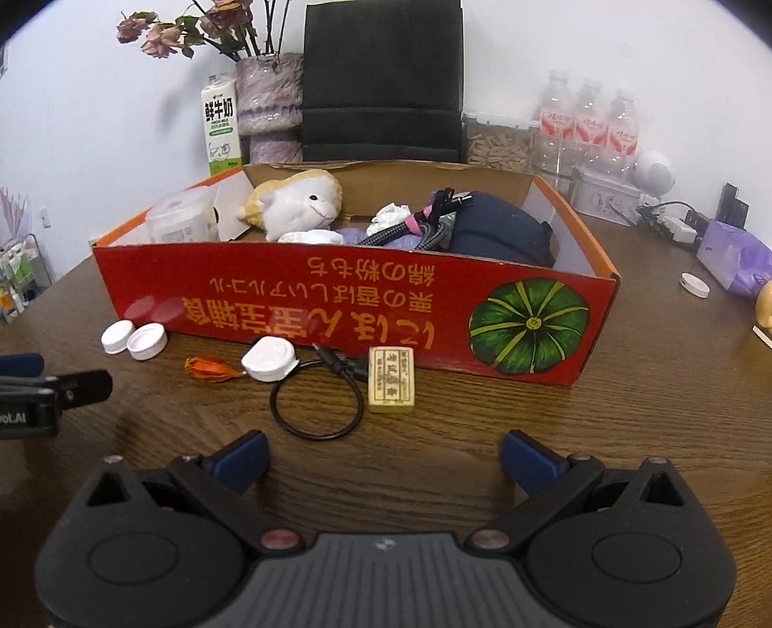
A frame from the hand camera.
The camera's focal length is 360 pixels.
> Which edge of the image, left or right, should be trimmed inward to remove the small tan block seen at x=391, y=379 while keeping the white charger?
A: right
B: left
A
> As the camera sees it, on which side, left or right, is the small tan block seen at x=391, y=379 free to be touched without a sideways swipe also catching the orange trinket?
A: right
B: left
A
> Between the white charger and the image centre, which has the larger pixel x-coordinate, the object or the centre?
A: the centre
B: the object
A
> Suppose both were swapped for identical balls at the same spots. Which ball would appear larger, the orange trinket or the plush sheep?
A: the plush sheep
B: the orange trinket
B
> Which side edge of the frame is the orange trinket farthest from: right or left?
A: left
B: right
B
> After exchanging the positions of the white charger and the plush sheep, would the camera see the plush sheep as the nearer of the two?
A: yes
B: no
A
